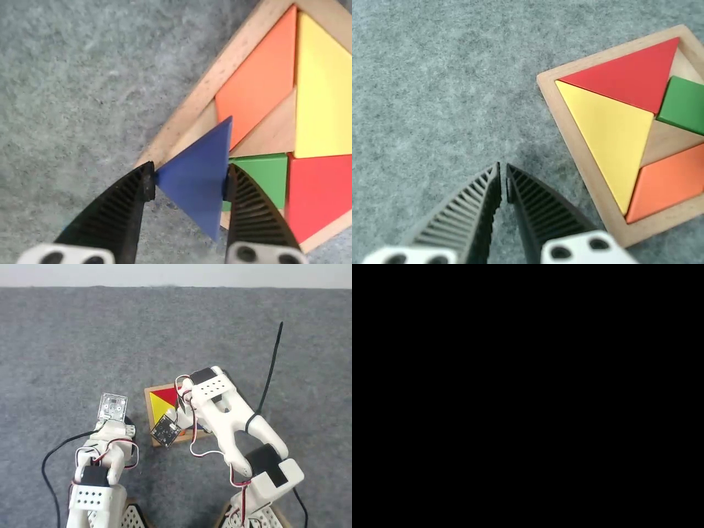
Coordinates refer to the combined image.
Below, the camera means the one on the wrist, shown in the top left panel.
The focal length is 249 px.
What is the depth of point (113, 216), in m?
0.09
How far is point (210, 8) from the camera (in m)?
0.12
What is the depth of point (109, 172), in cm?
16.1
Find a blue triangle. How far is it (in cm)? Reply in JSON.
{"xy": [198, 178], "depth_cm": 11.7}
